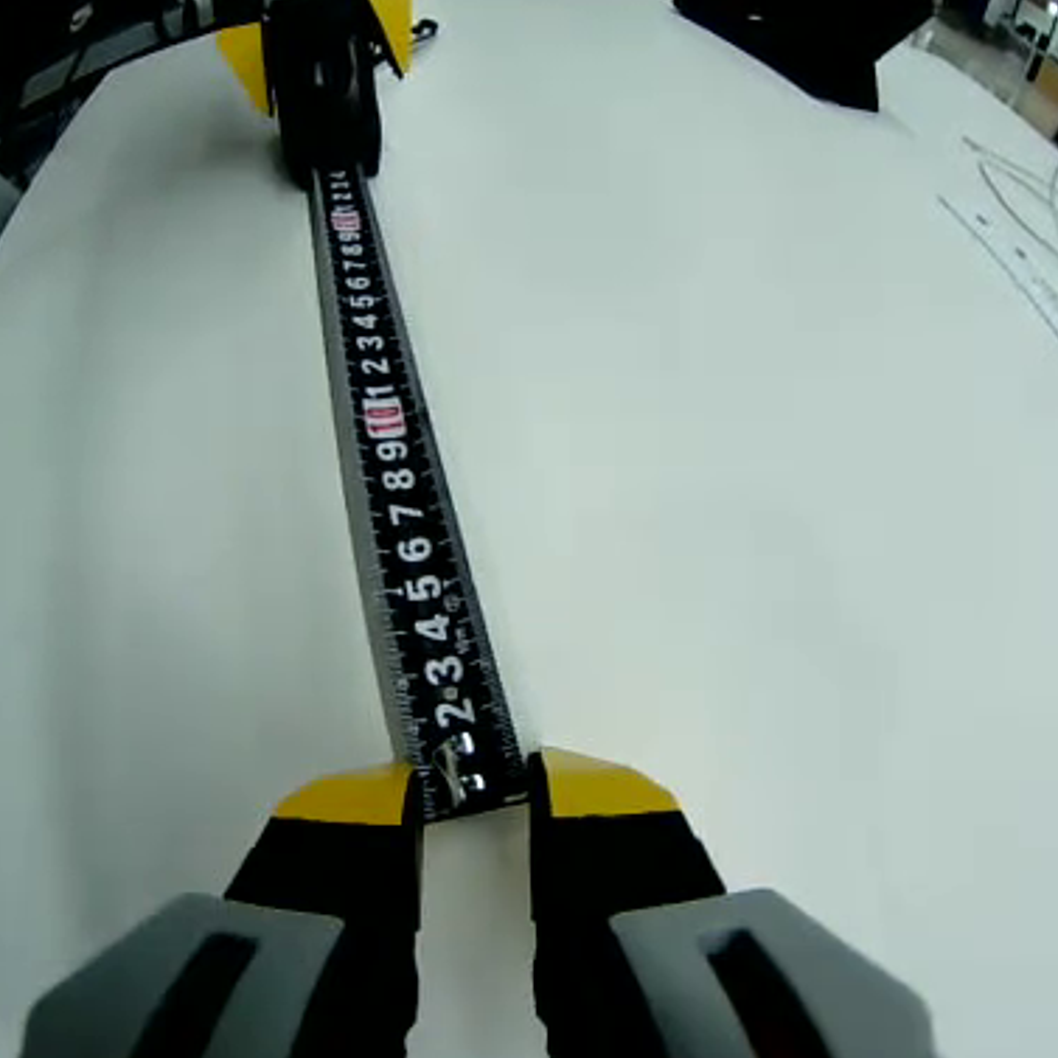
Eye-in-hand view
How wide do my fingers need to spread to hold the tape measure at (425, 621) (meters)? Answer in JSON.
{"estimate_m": 0.025}
